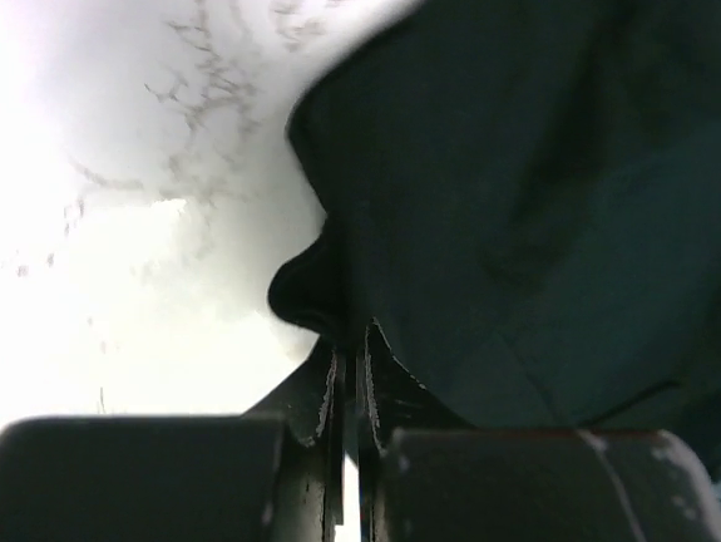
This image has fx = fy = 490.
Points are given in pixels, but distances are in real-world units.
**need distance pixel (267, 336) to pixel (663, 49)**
about 22.2 cm

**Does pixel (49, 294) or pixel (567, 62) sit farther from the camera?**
pixel (567, 62)

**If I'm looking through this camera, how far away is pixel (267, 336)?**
about 21.8 cm

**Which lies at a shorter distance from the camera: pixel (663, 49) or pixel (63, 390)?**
pixel (63, 390)

